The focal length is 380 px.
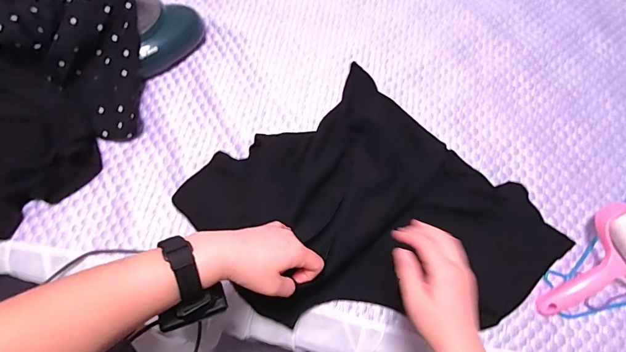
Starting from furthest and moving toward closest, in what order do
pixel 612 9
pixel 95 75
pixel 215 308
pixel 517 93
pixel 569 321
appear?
pixel 612 9 → pixel 517 93 → pixel 95 75 → pixel 569 321 → pixel 215 308

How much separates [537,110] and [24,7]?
2.765ft

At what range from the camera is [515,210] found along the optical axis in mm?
596

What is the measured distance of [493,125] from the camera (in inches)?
26.04

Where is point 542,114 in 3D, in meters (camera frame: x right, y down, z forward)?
(0.412, -0.111, 0.676)

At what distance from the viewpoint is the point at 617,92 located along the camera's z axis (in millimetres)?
706

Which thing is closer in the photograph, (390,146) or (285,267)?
(285,267)

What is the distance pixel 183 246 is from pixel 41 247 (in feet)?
1.16

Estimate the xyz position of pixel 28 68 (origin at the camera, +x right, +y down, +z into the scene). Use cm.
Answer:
(-43.0, -16.2, 56.9)

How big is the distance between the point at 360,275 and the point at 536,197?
1.053 feet

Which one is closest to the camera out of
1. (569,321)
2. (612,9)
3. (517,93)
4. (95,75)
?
(569,321)

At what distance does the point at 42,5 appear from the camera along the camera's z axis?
0.56 meters

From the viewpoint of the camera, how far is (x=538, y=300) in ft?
1.79

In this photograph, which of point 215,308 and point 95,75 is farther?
point 95,75

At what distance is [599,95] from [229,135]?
684mm

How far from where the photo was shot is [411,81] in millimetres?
693

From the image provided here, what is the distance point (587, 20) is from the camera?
0.77 meters

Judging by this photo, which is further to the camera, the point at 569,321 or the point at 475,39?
the point at 475,39

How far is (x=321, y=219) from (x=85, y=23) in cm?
46.5

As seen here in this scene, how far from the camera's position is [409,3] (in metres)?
0.77

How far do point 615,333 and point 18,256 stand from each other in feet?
2.90

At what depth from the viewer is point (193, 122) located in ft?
2.13

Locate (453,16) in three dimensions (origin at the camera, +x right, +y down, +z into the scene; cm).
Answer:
(28.1, -32.1, 75.6)
